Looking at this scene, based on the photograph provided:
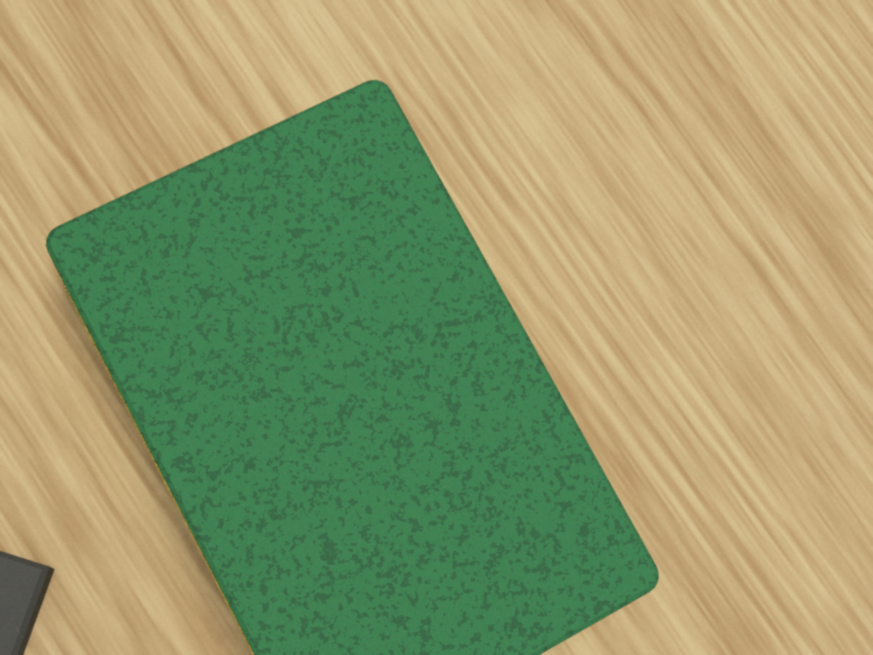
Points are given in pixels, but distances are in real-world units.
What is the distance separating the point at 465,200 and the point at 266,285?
0.07 metres

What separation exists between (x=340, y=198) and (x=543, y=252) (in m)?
0.06

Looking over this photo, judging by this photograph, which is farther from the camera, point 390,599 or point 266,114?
point 266,114

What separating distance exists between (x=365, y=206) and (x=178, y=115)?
0.07 metres

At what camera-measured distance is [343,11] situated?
0.35 metres

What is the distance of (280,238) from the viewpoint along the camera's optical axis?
299 millimetres

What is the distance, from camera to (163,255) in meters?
0.29

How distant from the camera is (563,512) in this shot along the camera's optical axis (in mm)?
293

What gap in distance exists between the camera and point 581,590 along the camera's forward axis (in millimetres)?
290

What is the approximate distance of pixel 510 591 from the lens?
28.9 cm

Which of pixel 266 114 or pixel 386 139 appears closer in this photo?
pixel 386 139

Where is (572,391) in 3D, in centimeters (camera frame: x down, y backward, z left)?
(1.4, -34.1, -3.0)

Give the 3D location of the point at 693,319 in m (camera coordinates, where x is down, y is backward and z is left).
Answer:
(-0.002, -0.348, -0.058)

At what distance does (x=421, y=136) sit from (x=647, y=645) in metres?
0.12

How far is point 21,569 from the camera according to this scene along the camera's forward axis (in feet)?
1.01

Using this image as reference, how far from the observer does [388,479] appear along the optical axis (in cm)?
29.1
